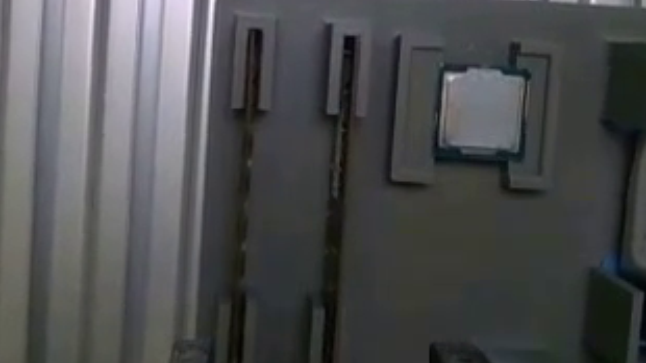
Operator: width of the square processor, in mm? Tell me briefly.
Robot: About 35 mm, judging by the image.
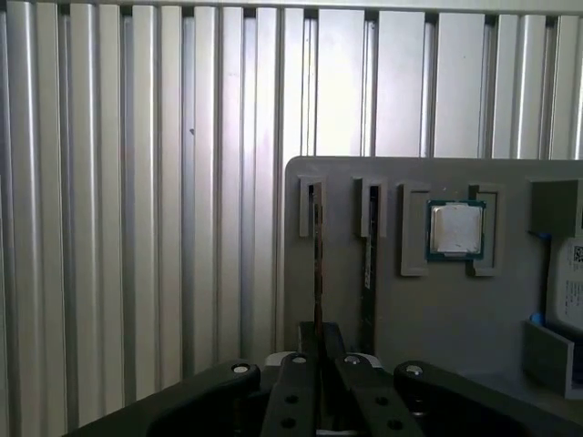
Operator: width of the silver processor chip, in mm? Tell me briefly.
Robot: About 32 mm, judging by the image.
